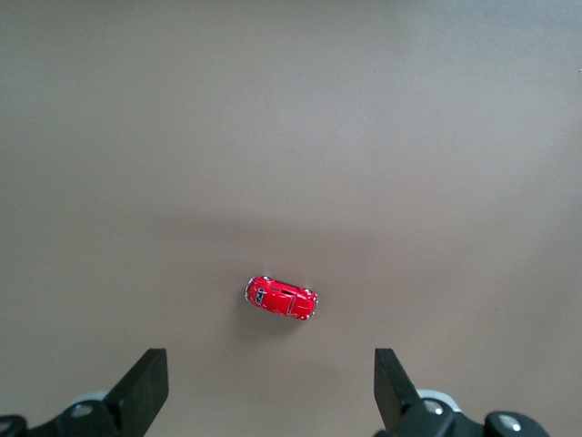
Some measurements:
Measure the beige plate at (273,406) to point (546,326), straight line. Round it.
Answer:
not in frame
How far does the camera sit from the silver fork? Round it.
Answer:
not in frame
